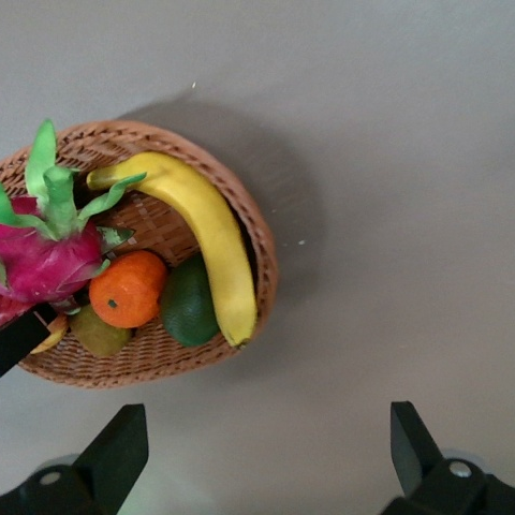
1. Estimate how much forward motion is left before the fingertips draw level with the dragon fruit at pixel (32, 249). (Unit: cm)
Around 17.6 centimeters.
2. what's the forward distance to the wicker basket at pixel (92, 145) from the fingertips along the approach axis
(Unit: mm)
Around 180 millimeters.
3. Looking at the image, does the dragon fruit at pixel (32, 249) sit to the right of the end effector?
No.
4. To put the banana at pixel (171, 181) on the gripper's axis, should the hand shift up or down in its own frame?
Up.
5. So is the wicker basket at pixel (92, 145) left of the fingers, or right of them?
Left.
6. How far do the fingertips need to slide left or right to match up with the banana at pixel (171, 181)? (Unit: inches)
3.5 inches left.
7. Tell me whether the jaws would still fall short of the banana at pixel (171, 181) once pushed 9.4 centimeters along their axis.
Yes.
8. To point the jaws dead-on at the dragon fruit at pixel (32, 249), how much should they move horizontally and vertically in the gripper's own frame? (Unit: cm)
20.0 centimeters left; 4.8 centimeters up.
